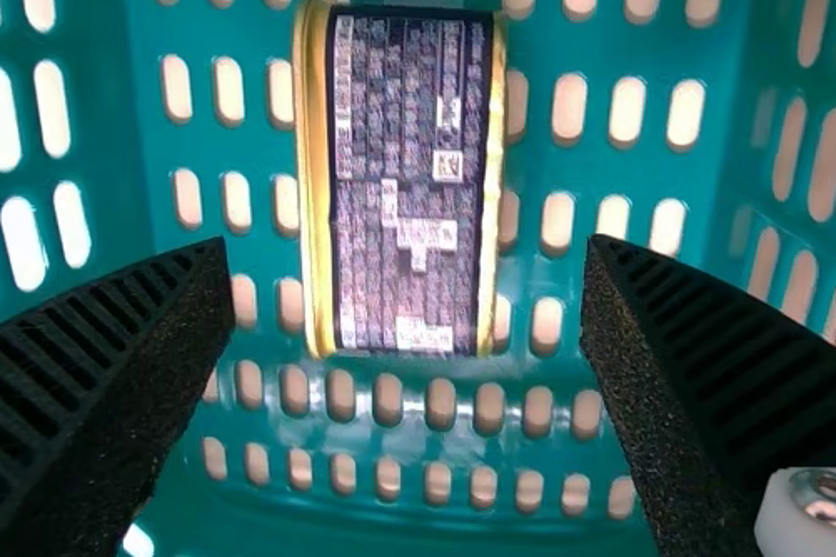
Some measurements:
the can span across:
1.9 in
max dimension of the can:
3.5 in
